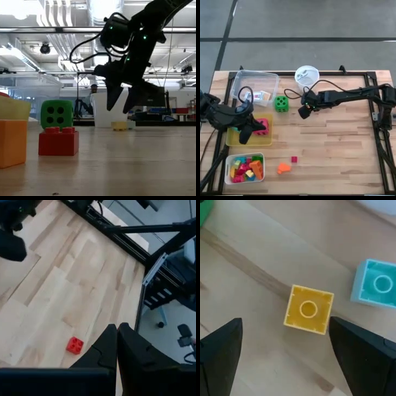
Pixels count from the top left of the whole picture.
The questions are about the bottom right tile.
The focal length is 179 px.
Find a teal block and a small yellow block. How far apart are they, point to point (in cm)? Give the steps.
Teal block: at (381, 283), depth ≈ 13.4 cm
Small yellow block: at (309, 309), depth ≈ 13.7 cm
Gap across the image ≈ 5.8 cm
Depth gap = 13.7 − 13.4 = 0.3 cm
Distance = √(gap across the image² + depth gap²) = √(5.8² + 0.3²) = 5.8 cm
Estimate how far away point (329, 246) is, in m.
0.160
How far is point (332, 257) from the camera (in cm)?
15.9
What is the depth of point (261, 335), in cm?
15.9
